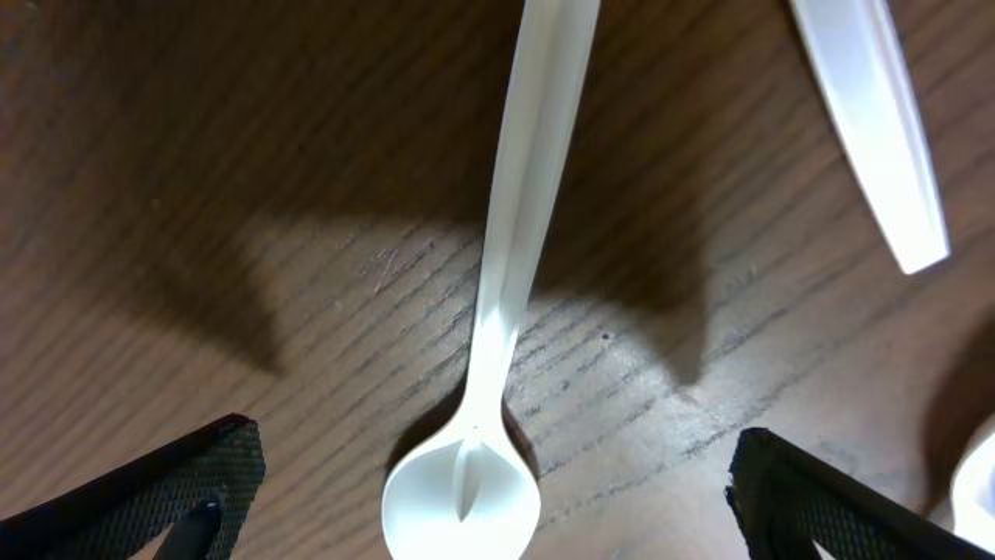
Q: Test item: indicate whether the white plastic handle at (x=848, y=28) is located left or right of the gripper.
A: Right
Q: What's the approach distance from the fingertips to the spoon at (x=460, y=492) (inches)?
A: 0.6 in
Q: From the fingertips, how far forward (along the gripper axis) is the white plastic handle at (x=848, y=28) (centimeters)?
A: 1.6 cm
